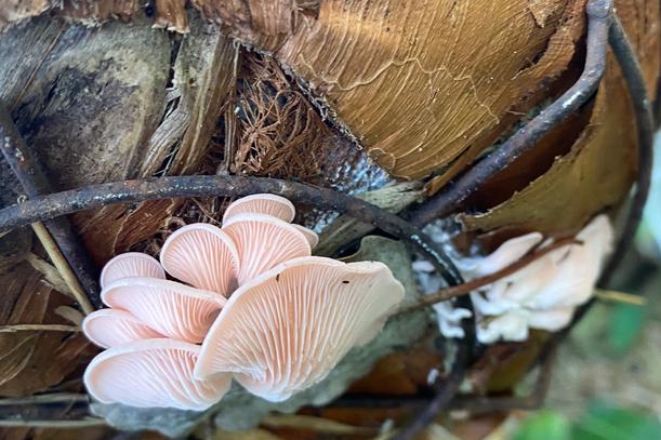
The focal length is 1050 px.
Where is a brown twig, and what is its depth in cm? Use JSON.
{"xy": [489, 277], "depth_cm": 36.0}
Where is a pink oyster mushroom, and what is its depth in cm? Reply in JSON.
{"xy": [230, 312], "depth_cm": 29.6}
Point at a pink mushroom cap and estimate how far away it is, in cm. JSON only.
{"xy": [298, 323], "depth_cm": 31.4}
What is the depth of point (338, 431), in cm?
42.3
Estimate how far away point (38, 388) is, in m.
0.355
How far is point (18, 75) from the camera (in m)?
0.300
